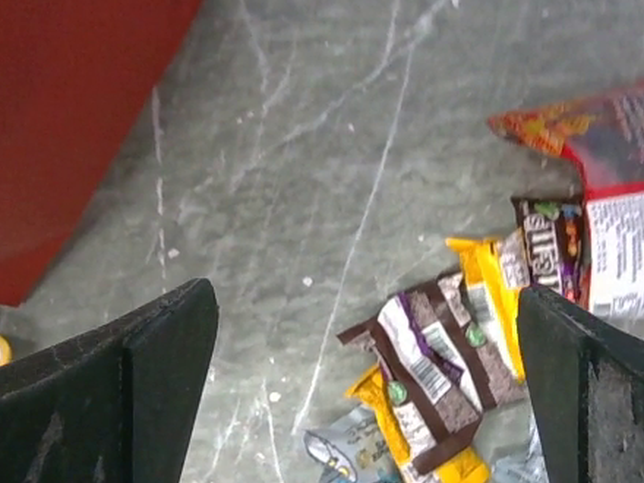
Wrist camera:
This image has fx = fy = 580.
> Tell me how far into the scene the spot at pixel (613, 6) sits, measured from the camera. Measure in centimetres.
45.6 centimetres.
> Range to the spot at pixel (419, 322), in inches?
16.9 inches.
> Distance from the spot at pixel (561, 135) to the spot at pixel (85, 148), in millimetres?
321 millimetres.
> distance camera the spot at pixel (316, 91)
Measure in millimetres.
481 millimetres.
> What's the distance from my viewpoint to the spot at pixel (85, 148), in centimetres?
40.5 centimetres.
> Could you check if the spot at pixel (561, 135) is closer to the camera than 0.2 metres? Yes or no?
No.
